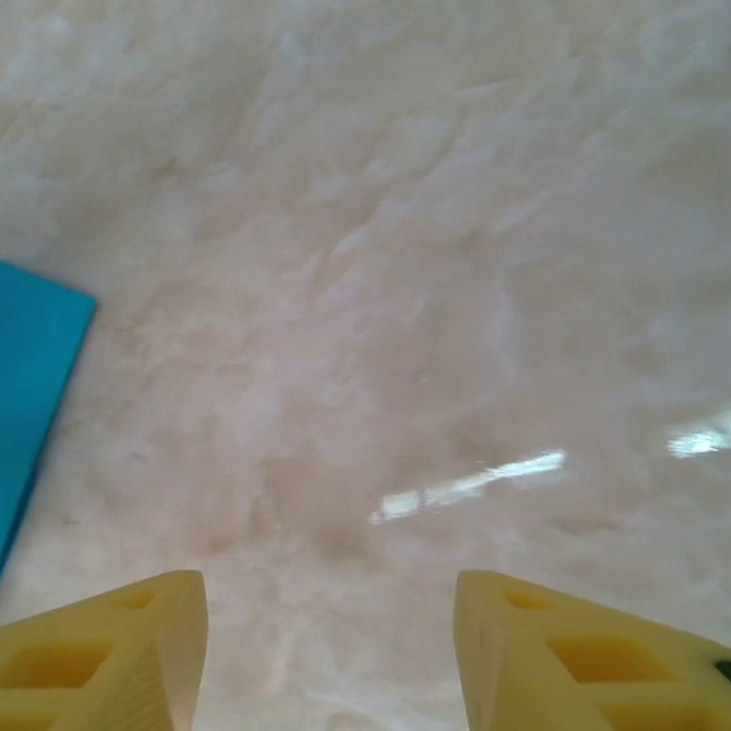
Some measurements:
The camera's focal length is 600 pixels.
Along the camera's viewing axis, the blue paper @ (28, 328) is 33.3 centimetres out.
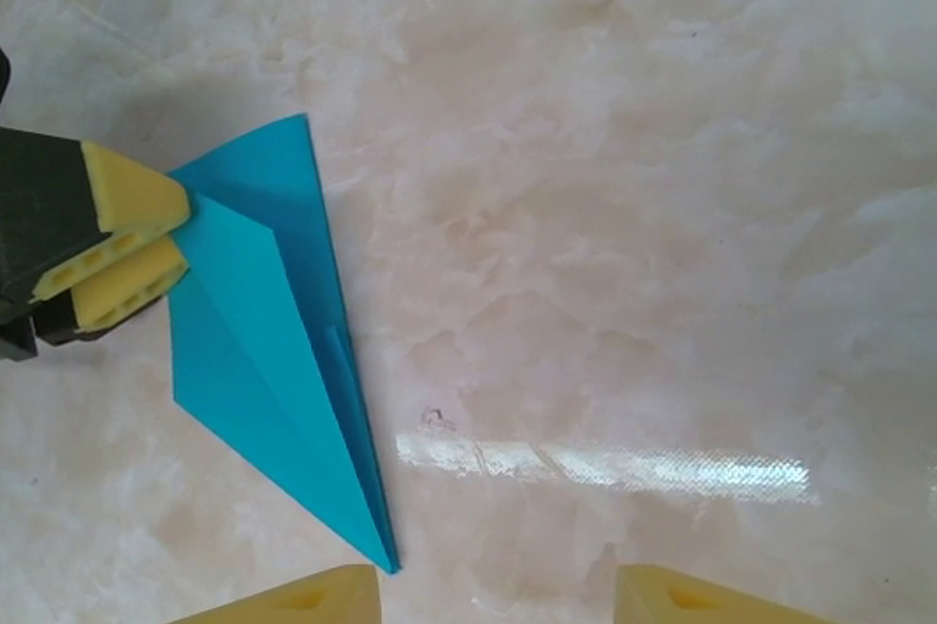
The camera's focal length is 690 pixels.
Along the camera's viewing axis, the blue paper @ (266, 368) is 26.7 centimetres out.
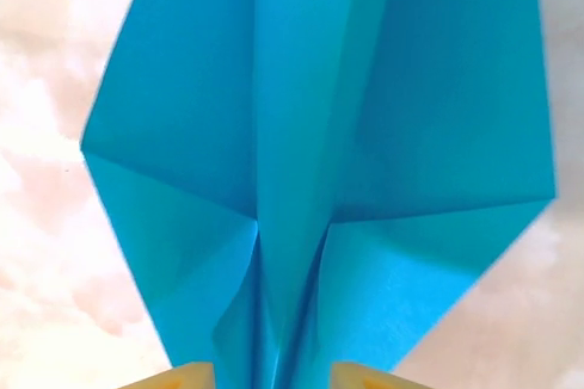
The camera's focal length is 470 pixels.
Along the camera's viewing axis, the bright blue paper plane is 9.1 centimetres out.
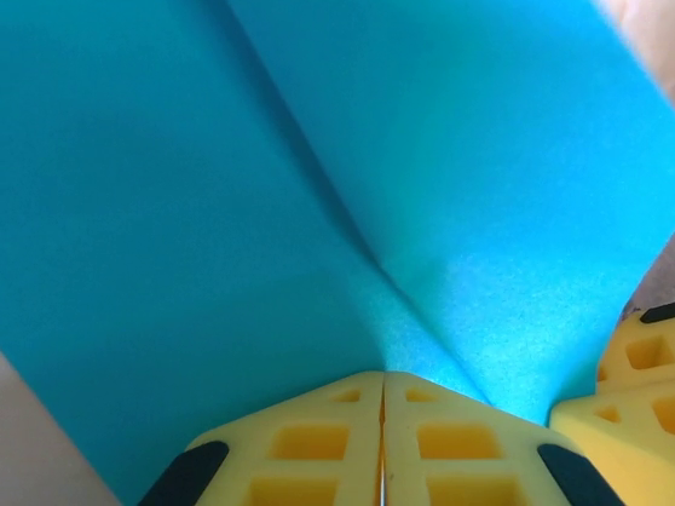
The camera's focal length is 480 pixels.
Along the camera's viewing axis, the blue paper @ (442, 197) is 9.1 centimetres out.
